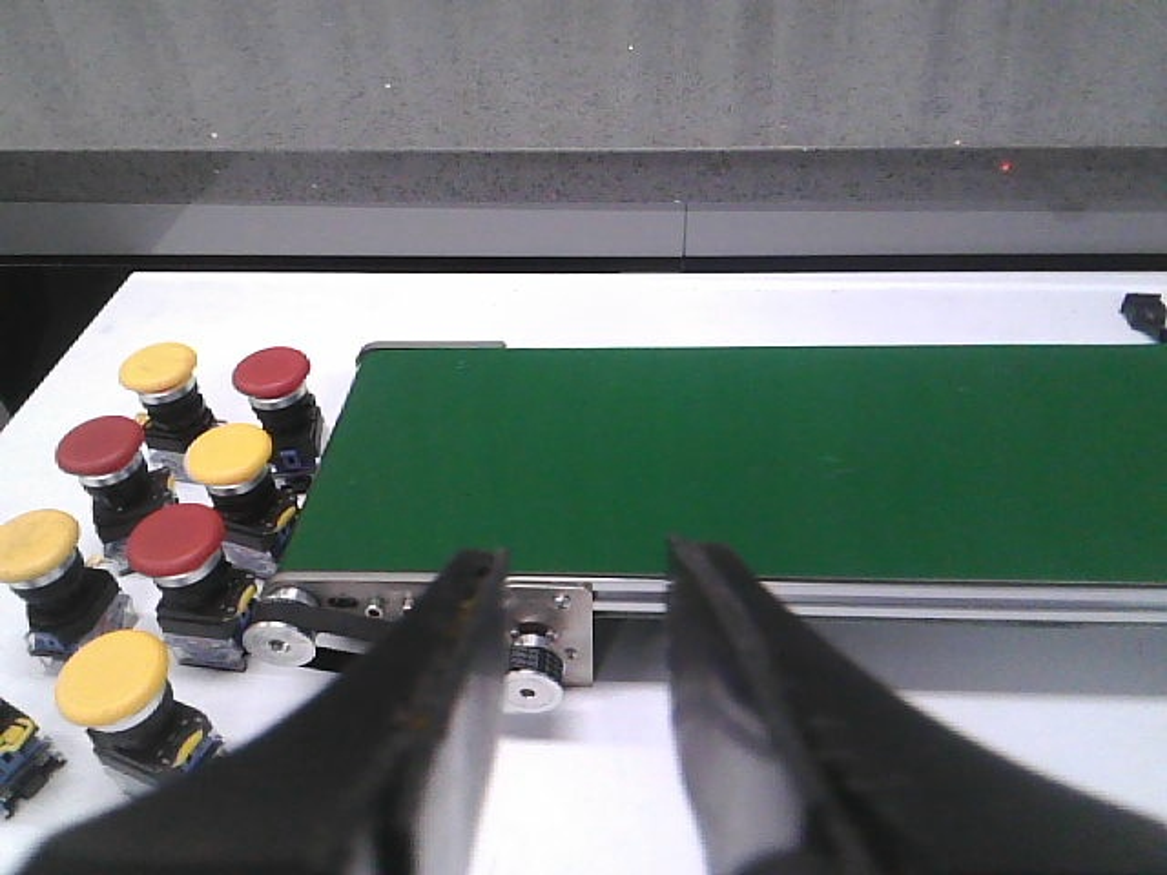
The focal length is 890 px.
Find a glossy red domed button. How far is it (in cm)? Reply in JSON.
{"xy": [103, 445], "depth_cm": 41.4}
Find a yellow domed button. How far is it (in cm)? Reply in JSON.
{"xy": [115, 675], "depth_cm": 32.1}
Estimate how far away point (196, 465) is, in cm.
40.3
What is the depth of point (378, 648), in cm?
9.0
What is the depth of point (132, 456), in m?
0.41
